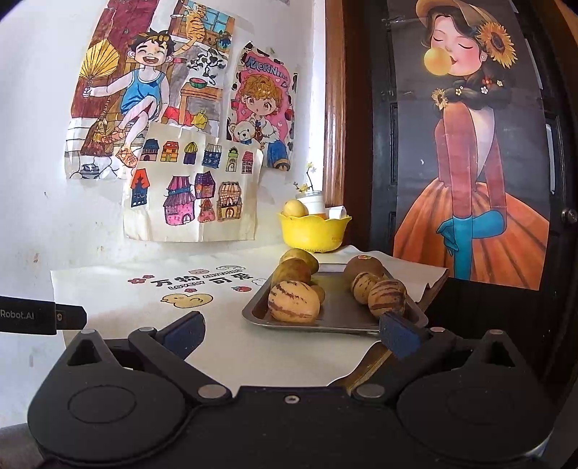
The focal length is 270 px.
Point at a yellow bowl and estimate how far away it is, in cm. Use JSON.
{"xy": [311, 233], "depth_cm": 68.6}
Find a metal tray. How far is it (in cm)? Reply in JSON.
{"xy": [342, 313], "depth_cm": 32.2}
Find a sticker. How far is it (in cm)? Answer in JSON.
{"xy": [179, 300], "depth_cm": 33.3}
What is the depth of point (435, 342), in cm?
7.6
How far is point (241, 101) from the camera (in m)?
0.641
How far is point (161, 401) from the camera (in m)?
0.048
